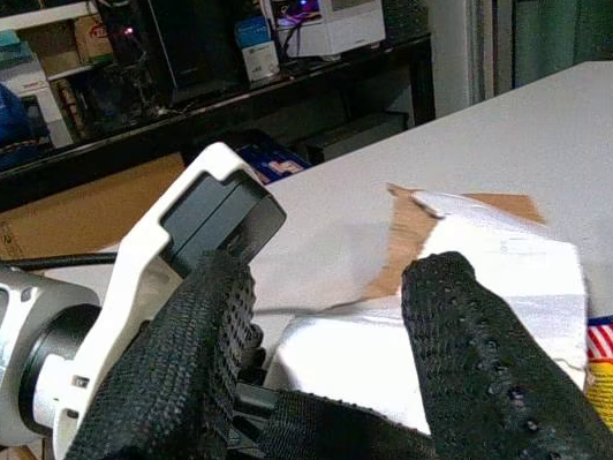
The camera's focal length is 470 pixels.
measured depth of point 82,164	97.2 centimetres
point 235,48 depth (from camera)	112.1 centimetres
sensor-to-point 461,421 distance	7.1 centimetres
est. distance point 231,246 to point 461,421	10.0 centimetres
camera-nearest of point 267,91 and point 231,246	point 231,246
